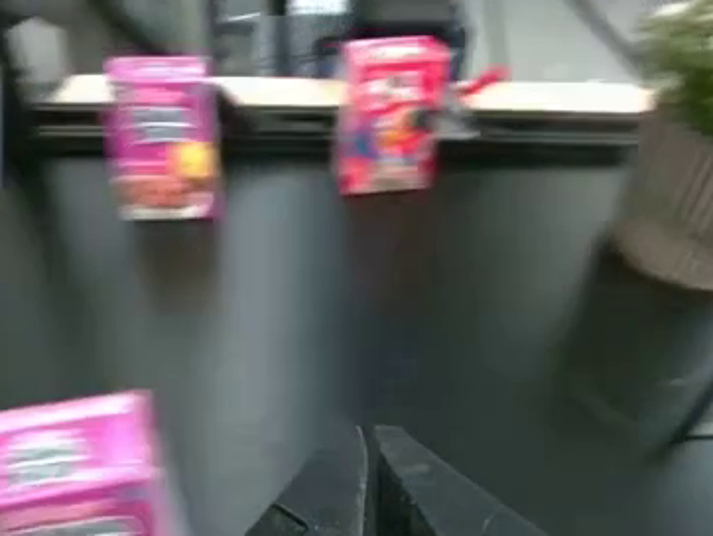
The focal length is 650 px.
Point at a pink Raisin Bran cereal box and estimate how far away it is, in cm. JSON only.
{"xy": [158, 121], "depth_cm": 47.8}
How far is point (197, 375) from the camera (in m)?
0.422
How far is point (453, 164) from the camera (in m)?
0.627
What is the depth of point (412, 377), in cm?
42.5
